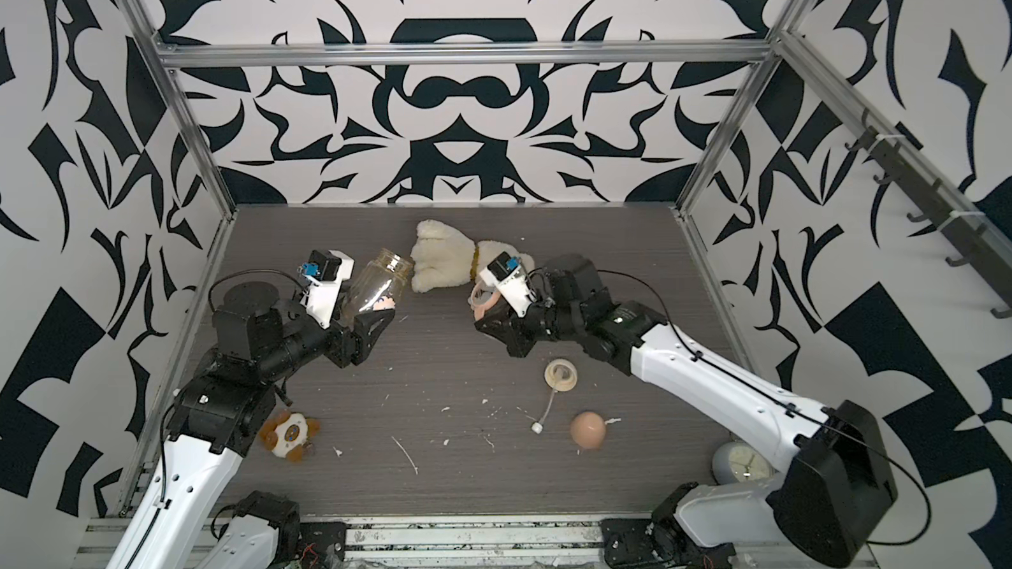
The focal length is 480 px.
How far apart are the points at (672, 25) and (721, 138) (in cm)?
31.2
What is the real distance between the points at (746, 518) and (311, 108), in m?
1.010
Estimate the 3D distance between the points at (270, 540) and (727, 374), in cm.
58.7
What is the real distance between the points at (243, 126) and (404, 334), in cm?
59.5
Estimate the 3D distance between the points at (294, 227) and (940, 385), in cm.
123.5
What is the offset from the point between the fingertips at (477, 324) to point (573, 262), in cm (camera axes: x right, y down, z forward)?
11.2, -10.4, -16.5
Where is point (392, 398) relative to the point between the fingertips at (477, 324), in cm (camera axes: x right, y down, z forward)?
-14.9, 15.8, 12.4
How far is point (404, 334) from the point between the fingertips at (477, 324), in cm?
25.9
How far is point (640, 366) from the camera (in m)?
0.560
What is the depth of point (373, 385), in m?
0.941
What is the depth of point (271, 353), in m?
0.555
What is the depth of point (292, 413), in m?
0.869
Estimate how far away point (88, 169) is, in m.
0.784
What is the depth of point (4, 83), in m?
0.624
